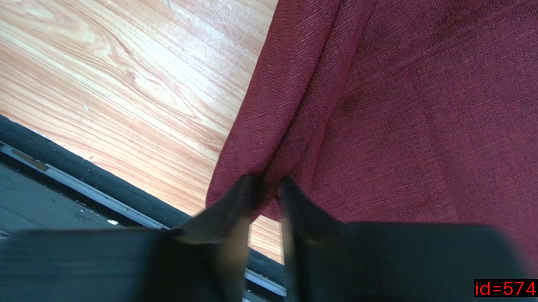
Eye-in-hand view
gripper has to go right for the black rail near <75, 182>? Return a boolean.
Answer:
false
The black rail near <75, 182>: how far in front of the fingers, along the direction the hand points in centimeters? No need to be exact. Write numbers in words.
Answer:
three centimetres
